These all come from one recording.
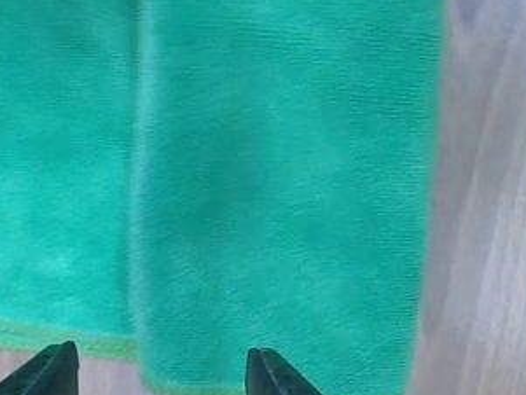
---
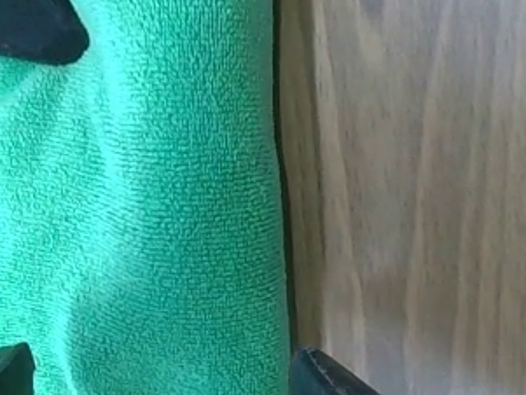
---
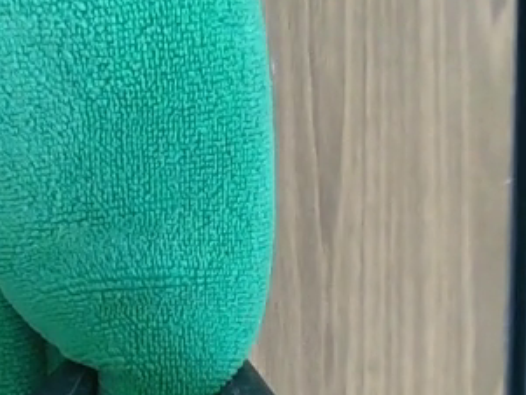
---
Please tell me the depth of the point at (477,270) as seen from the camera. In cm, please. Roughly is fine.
27 cm.
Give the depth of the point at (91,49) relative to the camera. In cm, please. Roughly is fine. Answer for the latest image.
Estimated at 11 cm.
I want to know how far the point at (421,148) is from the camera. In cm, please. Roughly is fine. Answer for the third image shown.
Close to 24 cm.
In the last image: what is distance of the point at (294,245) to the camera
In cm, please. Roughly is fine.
Around 20 cm.
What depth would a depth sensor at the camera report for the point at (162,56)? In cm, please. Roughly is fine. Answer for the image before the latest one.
15 cm.
